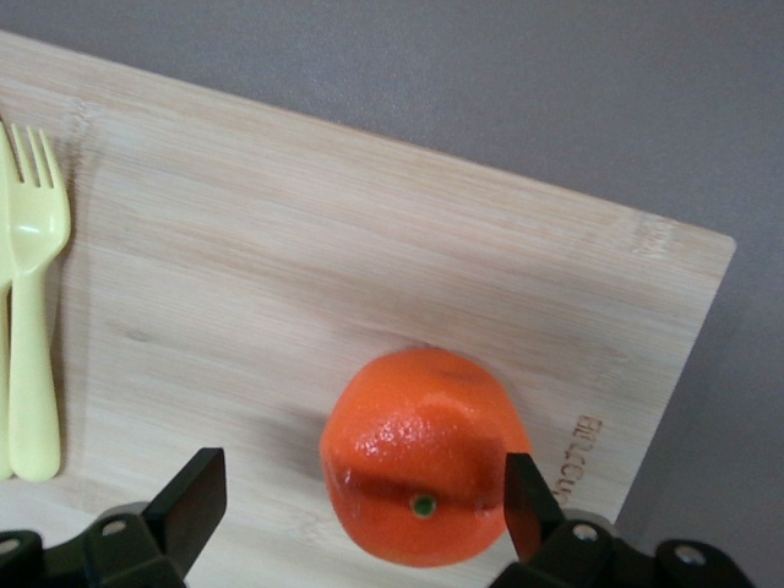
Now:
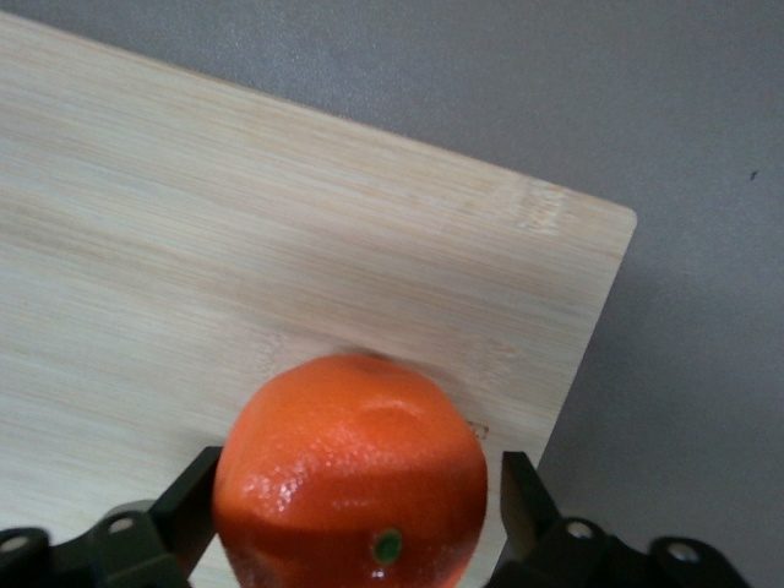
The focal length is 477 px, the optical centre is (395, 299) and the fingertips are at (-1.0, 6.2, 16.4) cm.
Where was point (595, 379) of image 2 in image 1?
[695, 381]
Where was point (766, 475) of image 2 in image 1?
out of view
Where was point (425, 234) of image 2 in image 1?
[553, 259]
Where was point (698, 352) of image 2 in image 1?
out of view
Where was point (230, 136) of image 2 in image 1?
[395, 182]
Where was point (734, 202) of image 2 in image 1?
out of view
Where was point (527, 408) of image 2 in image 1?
[635, 405]
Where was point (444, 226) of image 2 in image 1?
[569, 252]
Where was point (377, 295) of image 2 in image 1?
[510, 310]
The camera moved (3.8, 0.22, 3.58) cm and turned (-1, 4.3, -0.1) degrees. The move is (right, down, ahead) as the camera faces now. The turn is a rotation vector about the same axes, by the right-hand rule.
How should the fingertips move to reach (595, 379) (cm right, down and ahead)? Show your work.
In image 1: (695, 381)
Lens distortion: small
Without the rotation = (695, 381) rotated by (1, -4.3, 0.1) degrees = (646, 370)
Parallax in x = 646 − 595 = 51 px
Pixels from centre = 646 − 395 = 251 px
Depth = (focal length × move right − pixels from centre × move ahead) / parallax = (477 × 3.8 − 251 × 3.58) / 51 = (1812.6 − 898.58) / 51 = 914.02 / 51 = 17.9 cm
Right of the camera = (x − centre x) × depth / focal length = (595 − 395) × 17.9 / 477 = 7.5 cm
Down from the camera = (y − centre y) × depth / focal length = (379 − 299) × 17.9 / 477 = 3.0 cm
From the fingertips = (right, down, depth) − fingertips = (7.5, 3.0, 17.9) − (-1.0, 6.2, 16.4) = (8.5, -3.2, 1.5) cm
Between the fingers? no
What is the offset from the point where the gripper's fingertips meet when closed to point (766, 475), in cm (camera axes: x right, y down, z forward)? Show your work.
In image 1: out of view, so can't triangulate
Depth ≈ 18.6 cm
Right of the camera ≈ 14.6 cm
Down from the camera ≈ 7.0 cm
From the fingertips = (right, down, depth) − fingertips = (14.6, 7.0, 18.6) − (-1.0, 6.2, 16.4) = (15.6, 0.8, 2.2) cm
Between the fingers? no
